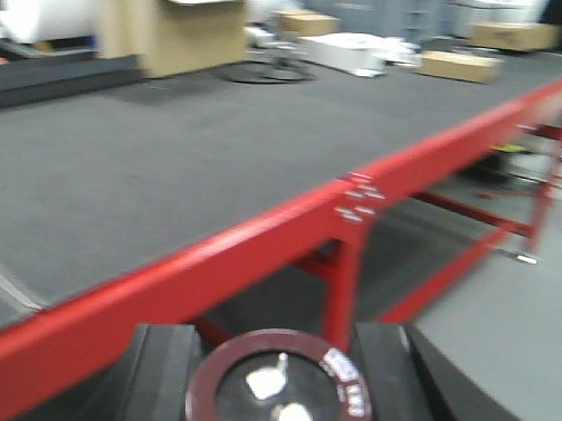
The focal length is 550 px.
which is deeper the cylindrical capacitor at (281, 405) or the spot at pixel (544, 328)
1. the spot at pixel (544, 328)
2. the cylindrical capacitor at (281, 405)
1.
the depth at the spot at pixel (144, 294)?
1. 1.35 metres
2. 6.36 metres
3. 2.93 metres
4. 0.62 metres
4.
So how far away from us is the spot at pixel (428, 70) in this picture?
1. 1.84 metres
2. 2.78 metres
1.
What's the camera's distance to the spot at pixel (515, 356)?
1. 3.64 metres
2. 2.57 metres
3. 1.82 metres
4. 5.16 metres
3.
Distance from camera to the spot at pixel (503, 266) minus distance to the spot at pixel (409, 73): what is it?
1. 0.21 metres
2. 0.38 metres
2.
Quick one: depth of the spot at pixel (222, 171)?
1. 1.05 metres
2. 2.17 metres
1.
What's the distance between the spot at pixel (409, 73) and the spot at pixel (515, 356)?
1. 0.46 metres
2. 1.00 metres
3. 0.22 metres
2.
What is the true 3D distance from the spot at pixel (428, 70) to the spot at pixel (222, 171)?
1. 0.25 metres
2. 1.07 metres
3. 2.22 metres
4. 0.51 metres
2.
